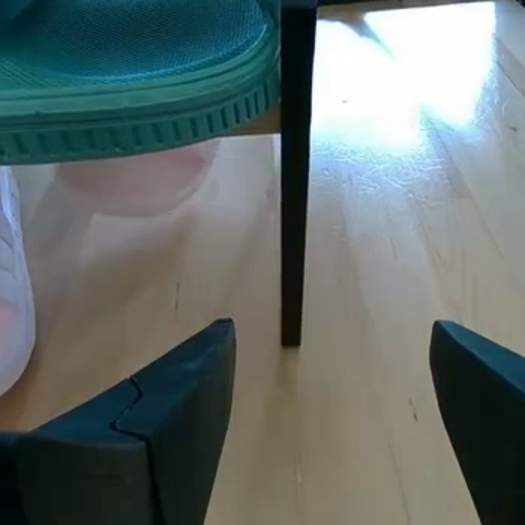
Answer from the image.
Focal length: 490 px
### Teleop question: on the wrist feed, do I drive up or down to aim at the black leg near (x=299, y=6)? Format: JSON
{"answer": "up"}

